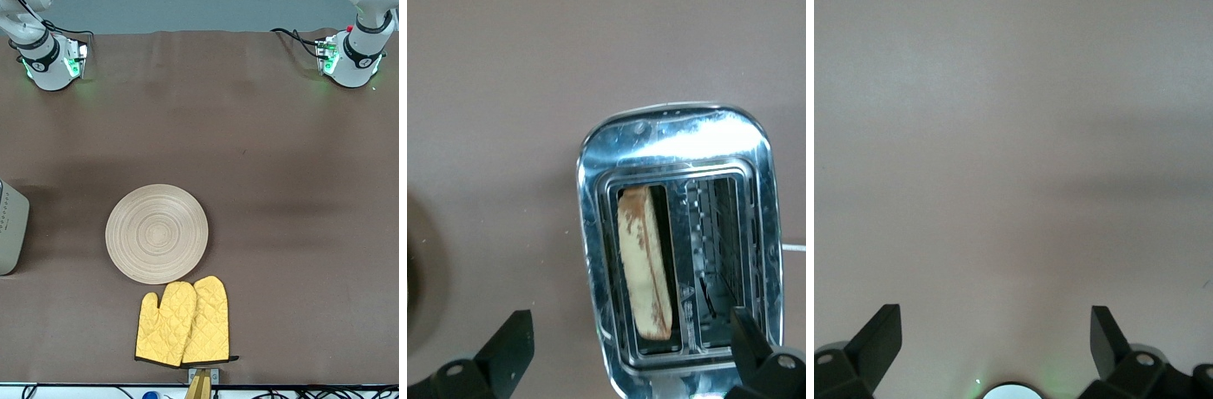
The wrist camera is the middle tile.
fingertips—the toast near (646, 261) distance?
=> 5.1 cm
